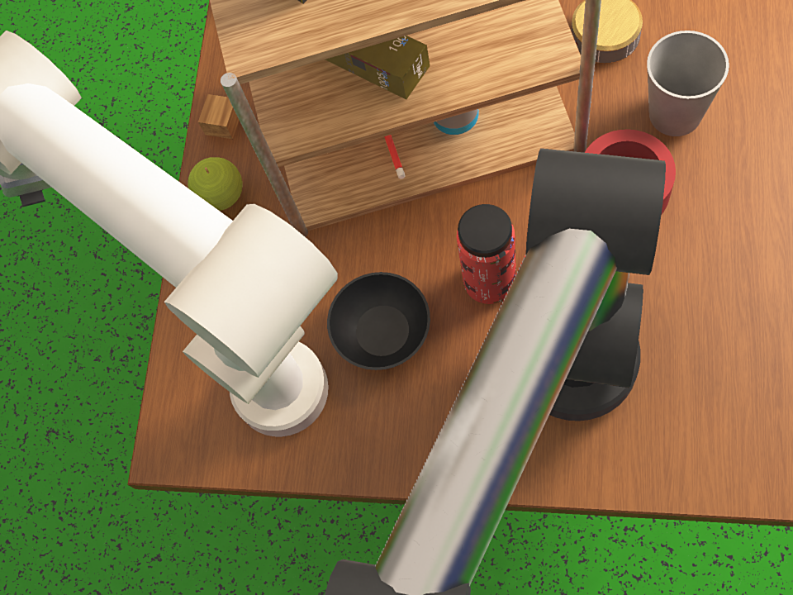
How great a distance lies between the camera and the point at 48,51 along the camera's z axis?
2180mm

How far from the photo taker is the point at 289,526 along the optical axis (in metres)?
1.758

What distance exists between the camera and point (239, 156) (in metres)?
1.305

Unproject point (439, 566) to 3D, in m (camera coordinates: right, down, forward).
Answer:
(0.035, 0.222, 0.862)

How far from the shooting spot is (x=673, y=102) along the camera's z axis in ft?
3.805

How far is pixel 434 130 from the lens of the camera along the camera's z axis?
50.06 inches

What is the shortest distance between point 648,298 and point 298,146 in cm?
42.6

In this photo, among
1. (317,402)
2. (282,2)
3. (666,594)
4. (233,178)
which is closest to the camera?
(282,2)

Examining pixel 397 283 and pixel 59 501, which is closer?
pixel 397 283

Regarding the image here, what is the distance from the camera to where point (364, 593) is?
0.859 m

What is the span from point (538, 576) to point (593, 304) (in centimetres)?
88.1

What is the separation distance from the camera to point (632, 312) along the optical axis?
100.4 centimetres

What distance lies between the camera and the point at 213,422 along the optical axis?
3.877 ft

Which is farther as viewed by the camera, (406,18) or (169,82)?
(169,82)

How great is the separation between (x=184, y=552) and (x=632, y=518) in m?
0.749

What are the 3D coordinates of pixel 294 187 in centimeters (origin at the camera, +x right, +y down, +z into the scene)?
(-12.4, -13.4, 126.6)

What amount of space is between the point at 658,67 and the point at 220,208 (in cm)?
54.2
